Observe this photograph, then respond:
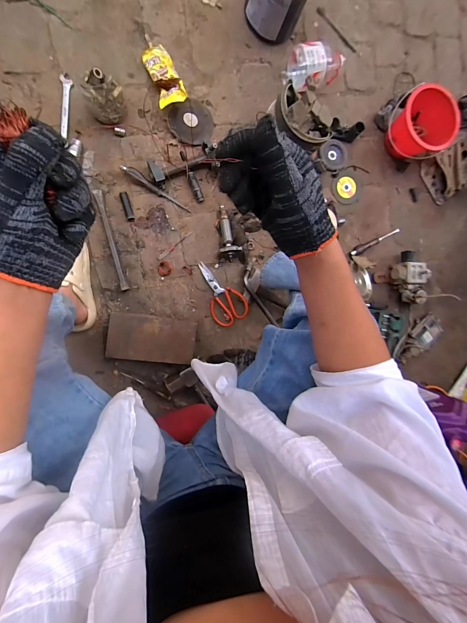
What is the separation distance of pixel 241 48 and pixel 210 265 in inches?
23.34

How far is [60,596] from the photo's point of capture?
17.1 centimetres

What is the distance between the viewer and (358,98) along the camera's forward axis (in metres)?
0.820

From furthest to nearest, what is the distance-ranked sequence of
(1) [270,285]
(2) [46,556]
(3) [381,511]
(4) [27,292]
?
1. (1) [270,285]
2. (4) [27,292]
3. (3) [381,511]
4. (2) [46,556]

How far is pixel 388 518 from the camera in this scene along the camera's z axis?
20.6 cm

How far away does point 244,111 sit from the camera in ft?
2.513

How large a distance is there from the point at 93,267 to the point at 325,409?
661 mm

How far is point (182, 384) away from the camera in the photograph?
756mm

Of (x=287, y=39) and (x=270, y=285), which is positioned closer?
(x=270, y=285)

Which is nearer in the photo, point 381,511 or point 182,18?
point 381,511

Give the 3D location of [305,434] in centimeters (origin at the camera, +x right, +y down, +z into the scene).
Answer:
(8.7, 14.9, 33.1)

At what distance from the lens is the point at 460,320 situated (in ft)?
3.221

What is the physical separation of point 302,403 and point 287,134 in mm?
633

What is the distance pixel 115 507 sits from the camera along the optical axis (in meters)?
0.264

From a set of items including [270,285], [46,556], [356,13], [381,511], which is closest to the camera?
[46,556]

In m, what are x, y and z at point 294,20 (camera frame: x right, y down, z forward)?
(0.158, -0.759, 0.710)

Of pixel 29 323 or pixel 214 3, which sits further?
pixel 214 3

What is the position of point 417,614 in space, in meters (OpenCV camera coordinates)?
(0.111, 0.182, 0.164)

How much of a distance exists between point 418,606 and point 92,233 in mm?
830

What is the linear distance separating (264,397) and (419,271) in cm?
70.6

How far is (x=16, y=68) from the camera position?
2.100 ft

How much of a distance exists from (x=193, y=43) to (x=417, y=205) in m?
0.813

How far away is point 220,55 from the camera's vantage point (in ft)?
2.415
